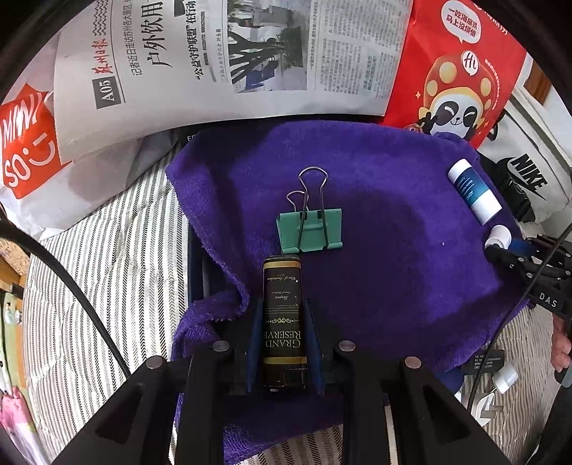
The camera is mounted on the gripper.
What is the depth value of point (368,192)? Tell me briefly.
17.5 cm from the camera.
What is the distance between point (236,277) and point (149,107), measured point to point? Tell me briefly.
Looks like 10.0 cm.
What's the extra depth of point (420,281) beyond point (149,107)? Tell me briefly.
Something like 6.5 cm.
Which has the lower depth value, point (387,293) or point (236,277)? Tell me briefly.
The nearer one is point (236,277).
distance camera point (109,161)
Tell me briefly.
I'd say 12.8 cm.
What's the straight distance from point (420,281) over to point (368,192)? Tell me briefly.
Just about 8.6 cm.
